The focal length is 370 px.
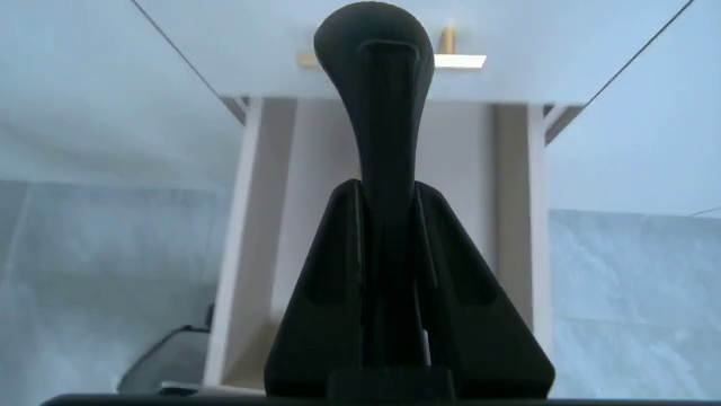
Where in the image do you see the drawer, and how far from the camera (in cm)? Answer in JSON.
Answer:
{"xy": [243, 248], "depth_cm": 42.8}

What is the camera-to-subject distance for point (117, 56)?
326 mm

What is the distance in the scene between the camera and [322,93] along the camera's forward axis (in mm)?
383

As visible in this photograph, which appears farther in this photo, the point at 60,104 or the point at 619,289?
the point at 619,289

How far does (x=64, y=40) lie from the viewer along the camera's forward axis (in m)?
0.304

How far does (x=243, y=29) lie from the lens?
0.286 metres

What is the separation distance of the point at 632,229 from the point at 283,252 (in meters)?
0.859

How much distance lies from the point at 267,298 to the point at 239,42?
0.331 m

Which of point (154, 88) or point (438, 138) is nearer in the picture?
point (154, 88)

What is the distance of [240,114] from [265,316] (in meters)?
0.266

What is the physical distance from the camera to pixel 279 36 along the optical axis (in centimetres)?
29.5

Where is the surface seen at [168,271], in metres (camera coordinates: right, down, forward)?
(-0.532, 0.187, 1.020)

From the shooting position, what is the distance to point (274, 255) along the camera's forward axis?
51.8cm

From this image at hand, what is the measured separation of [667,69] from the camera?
0.320 metres

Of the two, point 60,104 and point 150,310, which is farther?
point 150,310

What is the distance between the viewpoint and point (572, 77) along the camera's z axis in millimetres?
338

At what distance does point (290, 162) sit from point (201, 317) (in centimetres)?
63.8

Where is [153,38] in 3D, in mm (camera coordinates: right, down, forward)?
(-169, -136, 300)

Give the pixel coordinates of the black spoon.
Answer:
(372, 68)
